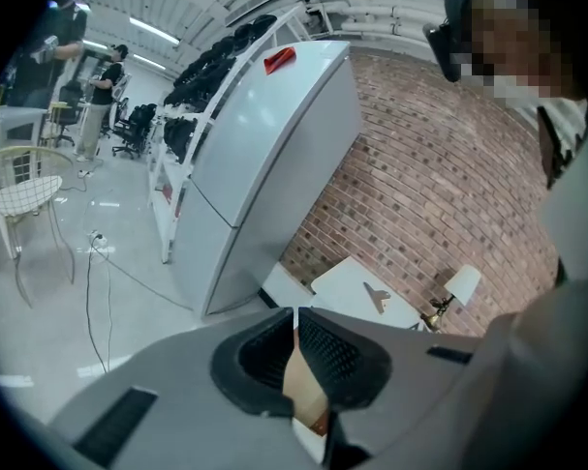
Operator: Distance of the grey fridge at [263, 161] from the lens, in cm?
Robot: 43.4
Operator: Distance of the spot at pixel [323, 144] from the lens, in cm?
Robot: 59.8
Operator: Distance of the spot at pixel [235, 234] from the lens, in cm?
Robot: 56.1
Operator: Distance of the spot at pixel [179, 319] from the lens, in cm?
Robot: 63.9
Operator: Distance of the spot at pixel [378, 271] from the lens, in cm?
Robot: 79.6
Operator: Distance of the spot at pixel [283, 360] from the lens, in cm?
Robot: 8.7
